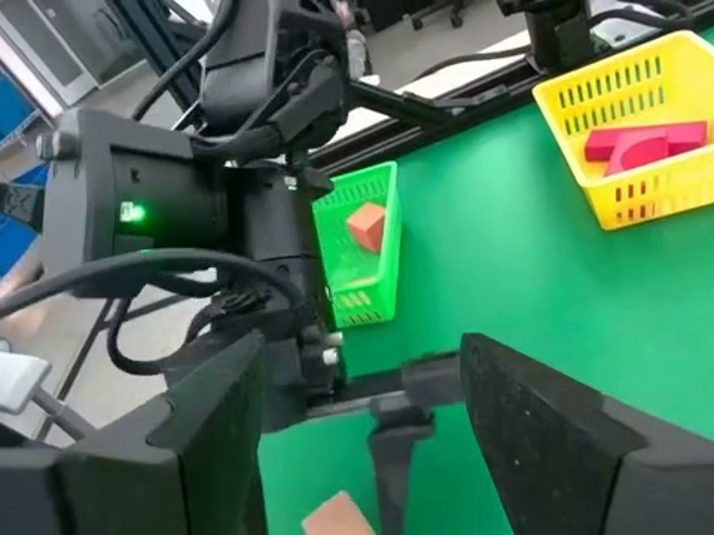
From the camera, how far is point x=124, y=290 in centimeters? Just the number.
18.3
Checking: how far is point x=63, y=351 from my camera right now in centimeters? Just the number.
195.2
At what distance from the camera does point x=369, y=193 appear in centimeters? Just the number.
44.4
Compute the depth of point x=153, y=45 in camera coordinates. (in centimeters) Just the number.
44.1
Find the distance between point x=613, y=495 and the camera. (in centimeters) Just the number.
6.1
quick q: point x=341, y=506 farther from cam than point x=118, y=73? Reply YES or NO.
NO.
